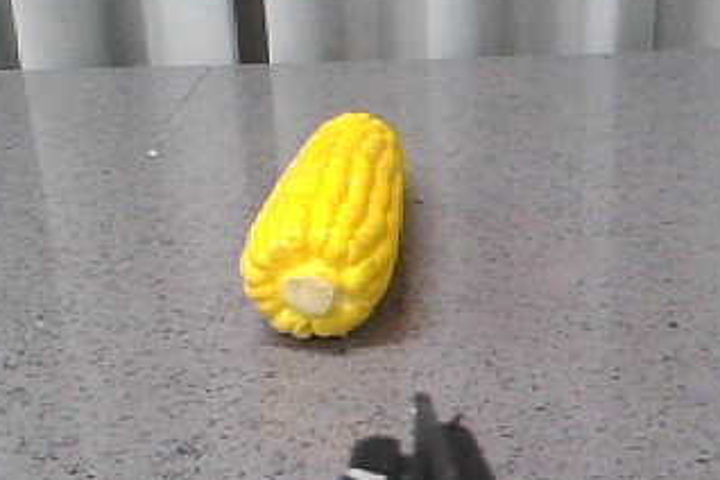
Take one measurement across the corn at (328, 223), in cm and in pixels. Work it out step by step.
True span ≈ 5.3 cm
Opposite edges: (270, 194), (399, 259)
Span in the image = √((399 − 270)² + (259 − 194)²) = 144 px
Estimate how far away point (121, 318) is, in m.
0.404
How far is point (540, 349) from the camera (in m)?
0.372
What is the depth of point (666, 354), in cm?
36.5
